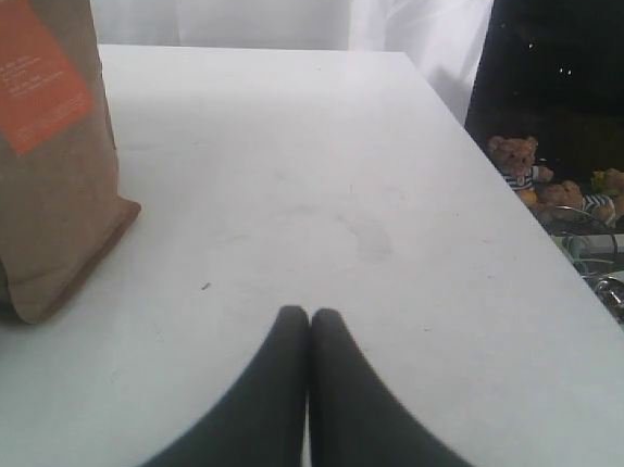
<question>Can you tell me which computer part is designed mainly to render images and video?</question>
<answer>The graphics card (GPU)</answer>
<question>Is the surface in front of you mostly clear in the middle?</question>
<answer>Yes, it is</answer>
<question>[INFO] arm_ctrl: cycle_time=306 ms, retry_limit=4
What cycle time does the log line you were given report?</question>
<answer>The log line reports a cycle time of 306 ms.</answer>
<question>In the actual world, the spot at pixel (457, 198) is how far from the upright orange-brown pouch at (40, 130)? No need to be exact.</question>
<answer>About 0.30m</answer>
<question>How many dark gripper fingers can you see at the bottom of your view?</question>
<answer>Two</answer>
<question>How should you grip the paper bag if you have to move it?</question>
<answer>Gently, without crushing or tearing it</answer>
